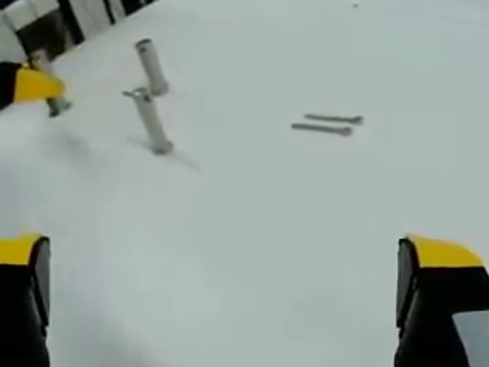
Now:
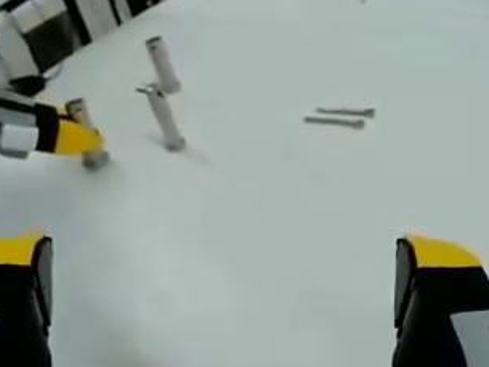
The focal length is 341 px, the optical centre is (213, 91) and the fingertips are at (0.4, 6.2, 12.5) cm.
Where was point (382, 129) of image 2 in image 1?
[372, 134]
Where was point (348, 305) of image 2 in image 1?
[338, 310]
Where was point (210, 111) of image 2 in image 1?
[200, 112]
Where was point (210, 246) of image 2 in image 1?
[196, 250]
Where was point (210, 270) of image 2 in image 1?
[196, 274]
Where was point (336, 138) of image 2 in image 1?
[326, 144]
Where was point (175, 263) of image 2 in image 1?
[161, 266]
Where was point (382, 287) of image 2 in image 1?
[379, 291]
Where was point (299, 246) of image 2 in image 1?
[286, 251]
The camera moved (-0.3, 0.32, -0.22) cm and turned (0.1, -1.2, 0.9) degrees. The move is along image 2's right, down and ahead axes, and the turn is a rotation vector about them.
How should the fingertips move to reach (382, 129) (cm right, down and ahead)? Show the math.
Match in image 1: (372, 134)
Lens distortion: too large to triangulate
Estimated depth ≈ 25.1 cm
Right of the camera ≈ 13.7 cm
Down from the camera ≈ 3.0 cm
Offset = (right, down, depth) − fingertips = (13.7, 3.0, 25.1) − (0.4, 6.2, 12.5) = (13.3, -3.2, 12.6) cm
Between the fingers? no
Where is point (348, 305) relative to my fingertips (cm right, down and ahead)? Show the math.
Match in image 1: (338, 310)
Lens distortion: too large to triangulate
Estimated depth ≈ 14.4 cm
Right of the camera ≈ 7.1 cm
Down from the camera ≈ 11.3 cm
Offset = (right, down, depth) − fingertips = (7.1, 11.3, 14.4) − (0.4, 6.2, 12.5) = (6.7, 5.1, 1.9) cm
Between the fingers? no
